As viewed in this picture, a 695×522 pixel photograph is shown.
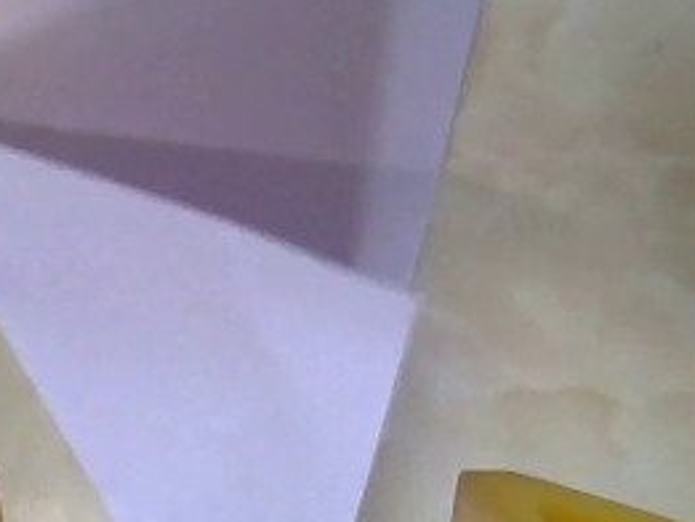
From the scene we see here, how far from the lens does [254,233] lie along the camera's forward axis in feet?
0.593

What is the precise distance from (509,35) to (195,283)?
0.230ft

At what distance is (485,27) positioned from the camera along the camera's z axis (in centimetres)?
18.7

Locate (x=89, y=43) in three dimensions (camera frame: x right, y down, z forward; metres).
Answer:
(-0.046, -0.039, 0.180)

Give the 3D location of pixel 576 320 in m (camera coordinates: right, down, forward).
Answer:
(0.037, 0.009, 0.182)

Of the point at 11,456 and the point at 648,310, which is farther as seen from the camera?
the point at 11,456

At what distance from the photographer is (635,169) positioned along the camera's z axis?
0.179 m

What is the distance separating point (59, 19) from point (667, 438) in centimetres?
12.3

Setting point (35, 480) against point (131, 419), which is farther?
point (35, 480)

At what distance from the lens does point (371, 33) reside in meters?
0.188

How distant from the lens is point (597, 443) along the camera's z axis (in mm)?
181

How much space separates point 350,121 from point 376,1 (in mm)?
22

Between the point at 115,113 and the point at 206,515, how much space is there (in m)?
0.071

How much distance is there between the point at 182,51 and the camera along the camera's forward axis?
7.21 inches

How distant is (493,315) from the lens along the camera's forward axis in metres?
0.187

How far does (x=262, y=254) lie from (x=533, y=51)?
0.059 meters

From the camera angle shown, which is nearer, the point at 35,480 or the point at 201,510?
the point at 201,510

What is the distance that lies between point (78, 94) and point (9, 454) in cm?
8.3

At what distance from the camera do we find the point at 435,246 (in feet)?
0.623

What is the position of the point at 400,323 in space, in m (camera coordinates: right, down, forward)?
(0.008, 0.010, 0.181)

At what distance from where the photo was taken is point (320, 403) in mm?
181
